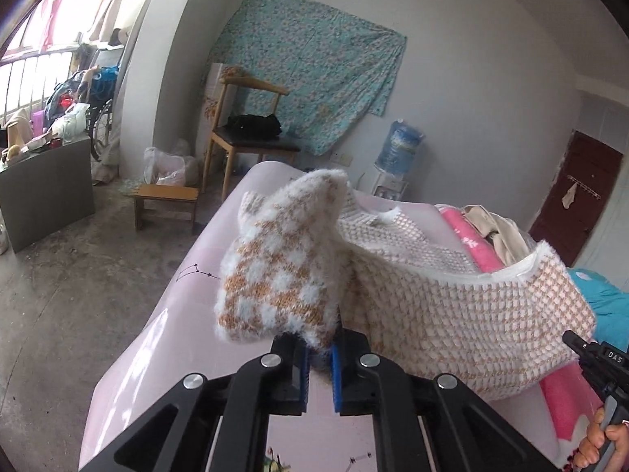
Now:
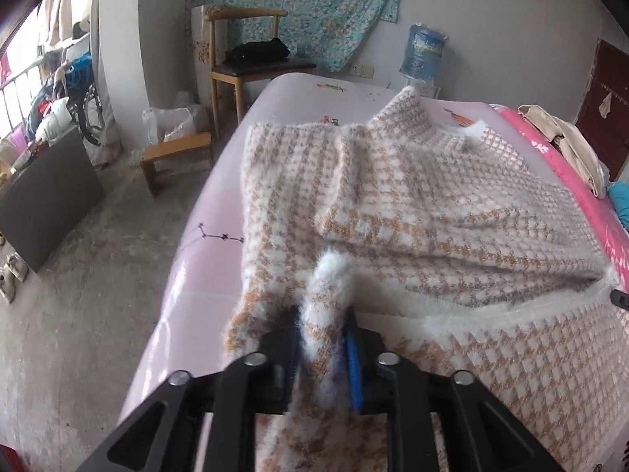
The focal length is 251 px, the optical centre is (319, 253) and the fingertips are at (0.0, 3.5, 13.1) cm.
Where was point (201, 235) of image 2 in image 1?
[195, 270]
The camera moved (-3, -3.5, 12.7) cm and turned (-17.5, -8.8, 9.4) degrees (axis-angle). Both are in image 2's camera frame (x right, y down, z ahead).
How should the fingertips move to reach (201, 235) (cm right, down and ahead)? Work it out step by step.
Same point in image 1: (195, 270)
Lens distortion: too large to triangulate
Estimated depth ≈ 16.4 cm
Right of the camera ≈ -8.4 cm
Down from the camera ≈ -1.3 cm
From the fingertips = (right, down, depth) - fingertips = (-8.4, -1.3, 16.4) - (0.0, 3.5, 13.1) = (-8.4, -4.8, 3.3) cm
Would the fingertips close on that exact spot? no
